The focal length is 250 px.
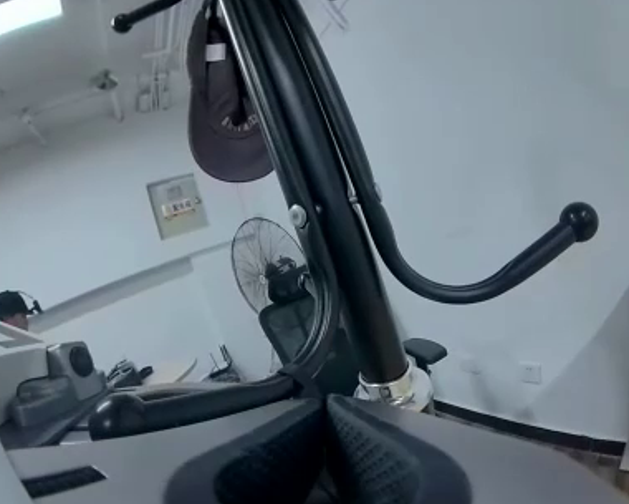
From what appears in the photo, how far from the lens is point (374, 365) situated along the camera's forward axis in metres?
0.154

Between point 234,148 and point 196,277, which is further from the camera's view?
point 196,277

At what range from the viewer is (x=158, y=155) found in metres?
2.380

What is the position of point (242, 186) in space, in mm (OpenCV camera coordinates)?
(-791, -725, 2694)

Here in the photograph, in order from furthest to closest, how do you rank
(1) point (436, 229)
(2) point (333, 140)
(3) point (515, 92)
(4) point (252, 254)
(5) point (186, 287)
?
(5) point (186, 287) → (4) point (252, 254) → (1) point (436, 229) → (3) point (515, 92) → (2) point (333, 140)

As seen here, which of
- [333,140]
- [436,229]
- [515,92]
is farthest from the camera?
[436,229]

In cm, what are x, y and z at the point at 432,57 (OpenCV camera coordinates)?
(46.0, -78.6, 81.8)

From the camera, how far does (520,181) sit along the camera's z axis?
718 mm

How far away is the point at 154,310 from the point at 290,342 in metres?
1.761

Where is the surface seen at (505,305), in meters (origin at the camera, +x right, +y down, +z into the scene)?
(0.799, 0.212, 0.875)

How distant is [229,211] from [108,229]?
1.251 meters

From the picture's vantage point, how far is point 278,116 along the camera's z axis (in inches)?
5.80

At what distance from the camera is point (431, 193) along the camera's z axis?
1.024 meters

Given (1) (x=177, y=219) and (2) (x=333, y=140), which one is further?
(1) (x=177, y=219)

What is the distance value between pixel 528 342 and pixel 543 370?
0.154m

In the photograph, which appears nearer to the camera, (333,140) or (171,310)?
(333,140)

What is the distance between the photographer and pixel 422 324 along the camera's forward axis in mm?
1282

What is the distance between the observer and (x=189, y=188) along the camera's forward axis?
2.489 m

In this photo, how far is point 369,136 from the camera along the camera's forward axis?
1190 millimetres

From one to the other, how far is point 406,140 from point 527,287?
2.618 feet

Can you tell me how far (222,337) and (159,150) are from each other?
2.110 metres

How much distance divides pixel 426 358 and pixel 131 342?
261.3 cm

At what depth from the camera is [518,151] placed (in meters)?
0.693
